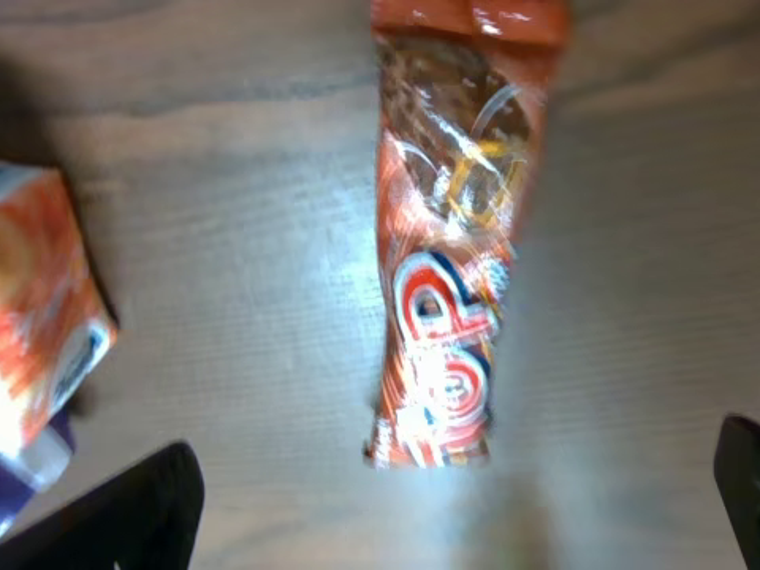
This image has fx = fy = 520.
Distance from the claw tips to the orange packet at (26, 322) is estimated at 0.130 m.
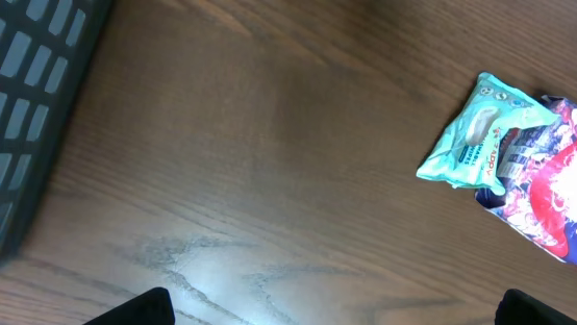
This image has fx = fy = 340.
Distance from the claw tips to the teal packet is estimated at 0.281 m.
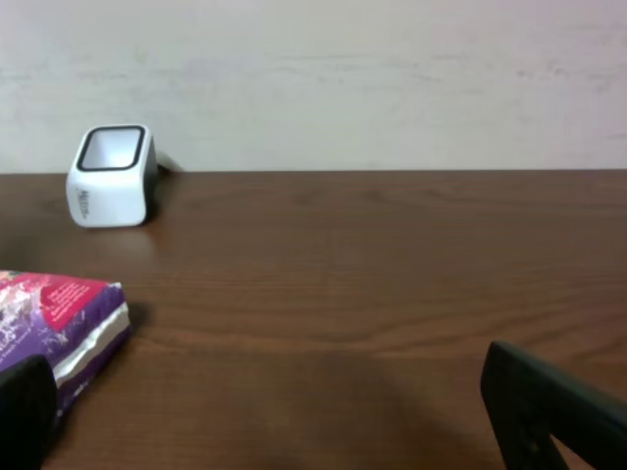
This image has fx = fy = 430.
Distance from the claw tips to the pink-and-purple packet is estimated at 0.240 m.
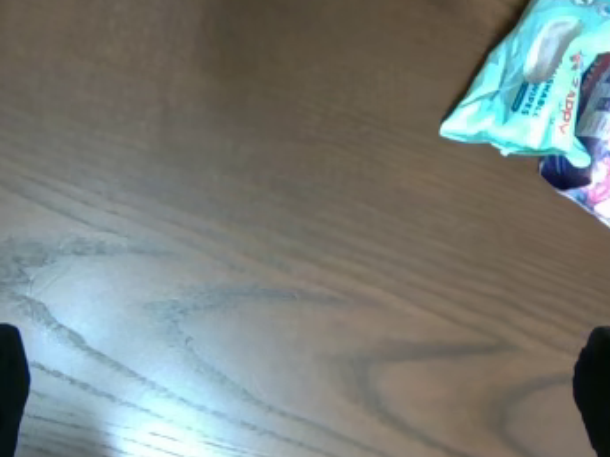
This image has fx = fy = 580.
Distance from the claw tips to the teal packet is estimated at 0.281 m.
